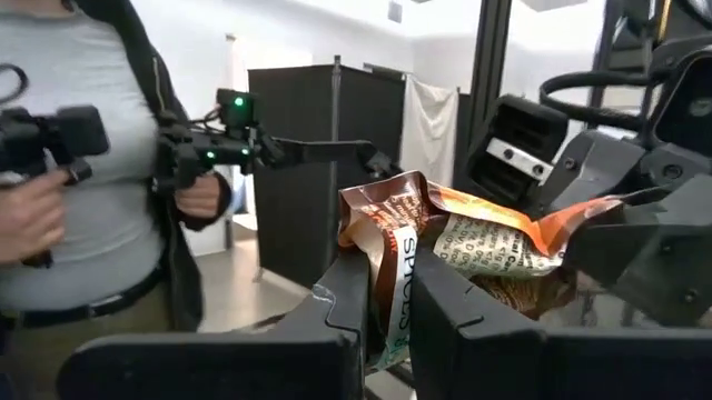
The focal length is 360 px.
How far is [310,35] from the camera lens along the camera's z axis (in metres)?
3.912

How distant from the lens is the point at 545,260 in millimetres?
115

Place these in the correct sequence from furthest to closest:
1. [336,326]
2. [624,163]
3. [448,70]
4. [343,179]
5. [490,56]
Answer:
1. [448,70]
2. [343,179]
3. [490,56]
4. [624,163]
5. [336,326]

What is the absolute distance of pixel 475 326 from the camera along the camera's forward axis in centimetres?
6.1

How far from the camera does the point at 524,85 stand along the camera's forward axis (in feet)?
11.713

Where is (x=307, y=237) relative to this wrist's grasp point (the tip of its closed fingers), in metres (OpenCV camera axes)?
(-0.385, 0.295, 2.881)

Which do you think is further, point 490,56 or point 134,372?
point 490,56

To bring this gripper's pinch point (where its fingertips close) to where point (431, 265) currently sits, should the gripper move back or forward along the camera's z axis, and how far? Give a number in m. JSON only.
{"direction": "back", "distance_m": 0.022}

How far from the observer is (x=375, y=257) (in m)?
0.093

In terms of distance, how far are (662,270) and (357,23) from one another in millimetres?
4530

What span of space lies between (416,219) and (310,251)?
2.930 m

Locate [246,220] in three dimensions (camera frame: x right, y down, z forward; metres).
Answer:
(-1.203, 0.241, 4.087)

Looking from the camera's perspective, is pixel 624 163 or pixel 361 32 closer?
pixel 624 163

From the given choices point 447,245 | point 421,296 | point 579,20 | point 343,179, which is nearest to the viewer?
point 421,296

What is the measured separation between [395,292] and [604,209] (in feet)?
0.298

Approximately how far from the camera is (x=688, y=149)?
0.558ft

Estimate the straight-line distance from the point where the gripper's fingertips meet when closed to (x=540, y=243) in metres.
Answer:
0.051

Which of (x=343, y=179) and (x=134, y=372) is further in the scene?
(x=343, y=179)

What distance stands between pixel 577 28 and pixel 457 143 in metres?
1.470

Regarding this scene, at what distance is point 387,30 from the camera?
438.6 cm

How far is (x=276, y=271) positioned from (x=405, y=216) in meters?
3.328

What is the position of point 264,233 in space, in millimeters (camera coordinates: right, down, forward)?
(-818, 320, 3338)

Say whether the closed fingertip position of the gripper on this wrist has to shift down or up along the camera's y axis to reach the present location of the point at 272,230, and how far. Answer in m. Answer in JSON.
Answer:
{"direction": "down", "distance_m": 0.264}

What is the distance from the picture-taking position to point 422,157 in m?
3.539

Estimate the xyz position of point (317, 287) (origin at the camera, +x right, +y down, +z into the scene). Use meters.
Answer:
(-0.007, 0.018, 0.075)

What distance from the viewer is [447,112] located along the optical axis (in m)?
3.747

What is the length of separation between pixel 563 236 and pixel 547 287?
0.019m
